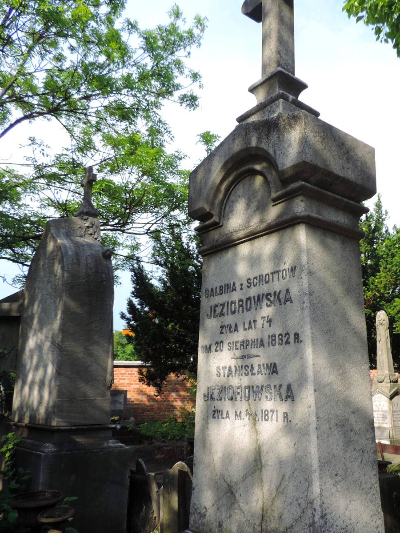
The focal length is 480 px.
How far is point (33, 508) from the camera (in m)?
3.45
